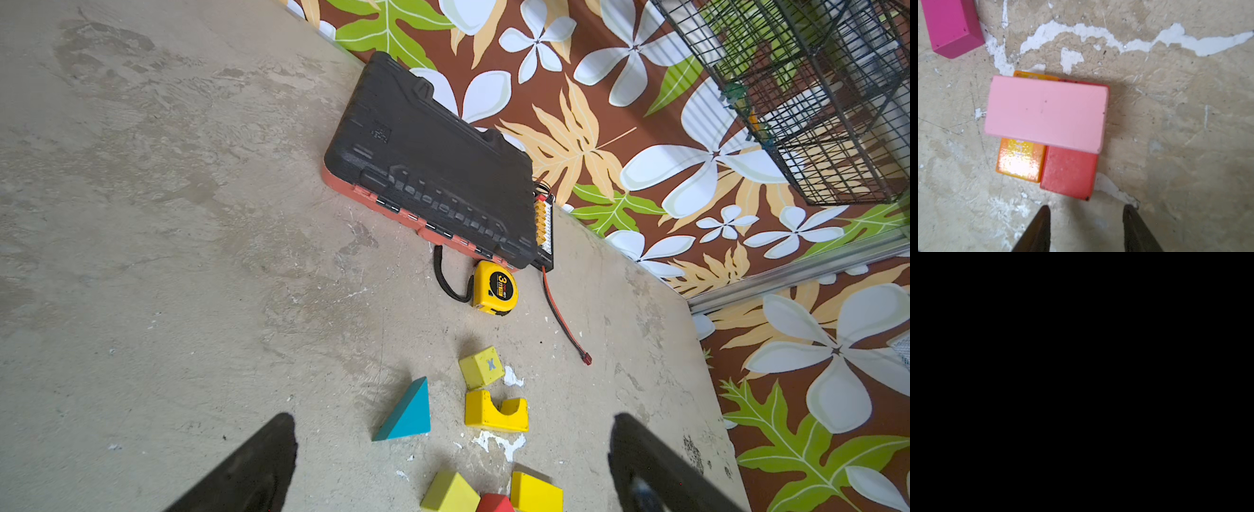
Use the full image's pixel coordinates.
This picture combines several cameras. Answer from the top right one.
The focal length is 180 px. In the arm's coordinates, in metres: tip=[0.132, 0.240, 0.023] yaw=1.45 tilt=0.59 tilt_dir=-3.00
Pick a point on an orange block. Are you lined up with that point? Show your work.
Orange block: at (1021, 159)
Where the gripper would land: (1088, 205)
Gap right in the image ≈ -0.036 m
Gap up in the image ≈ 0.027 m
Image right, in the arm's axes = (cos(yaw), sin(yaw)) = (cos(1.45), sin(1.45)) = (0.121, 0.993)
Image up, in the arm's axes = (-sin(yaw), cos(yaw)) = (-0.993, 0.121)
Move = gap right × image right + gap up × image up = -0.036 × (0.121, 0.993) + 0.027 × (-0.993, 0.121) = (-0.031, -0.032) m
New position = tip + move = (0.132, 0.240) + (-0.031, -0.032) = (0.101, 0.208) m
Length of the move = √((-0.031)² + (-0.032)²) = 0.045 m
Lined up (within 0.02 m)? 0.045 ≥ 0.02, so no
